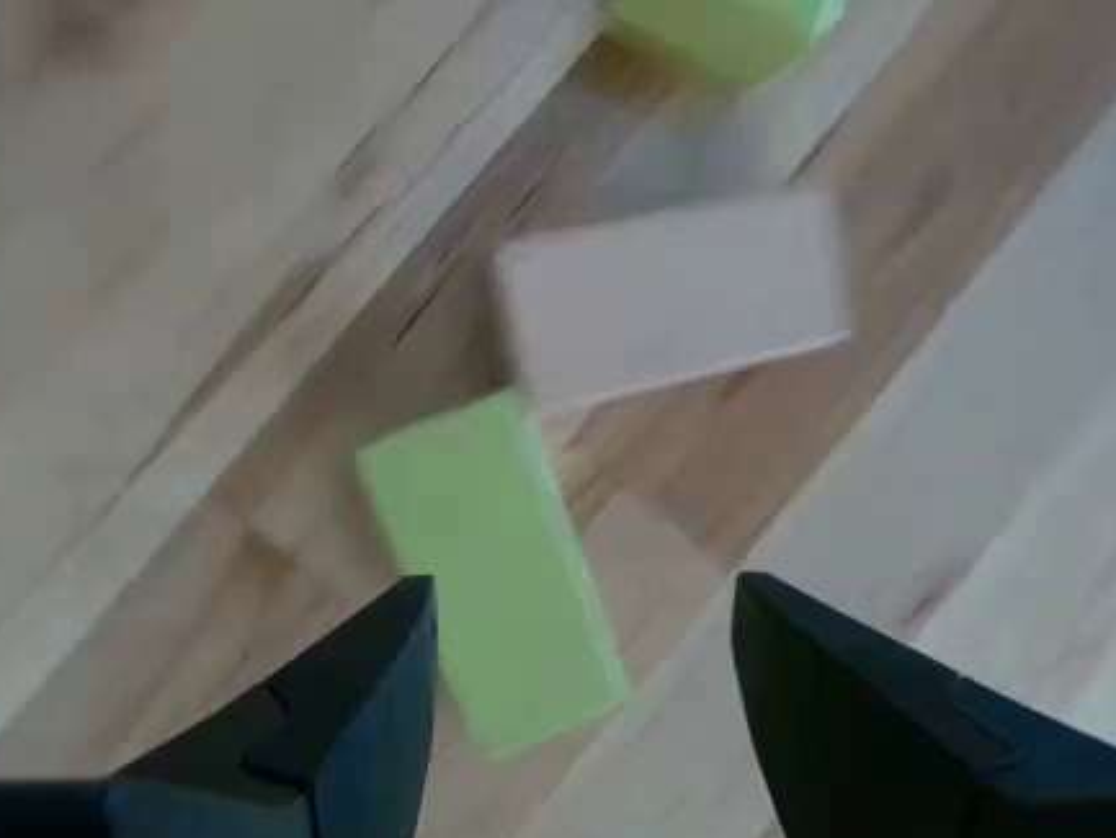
Looking through the camera, the tan block at [676, 295] is about 155 millimetres away.
The distance from the camera to the light green bar at [488, 568] comes out to 155 millimetres.
In the real world, the longest dimension of the tan block at [676, 295] is about 69 millimetres.
In the real scene, the tan block at [676, 295] and the light green bar at [488, 568] are separated by 61 millimetres, point to point.
Measured across, the tan block at [676, 295] comes to 32 millimetres.
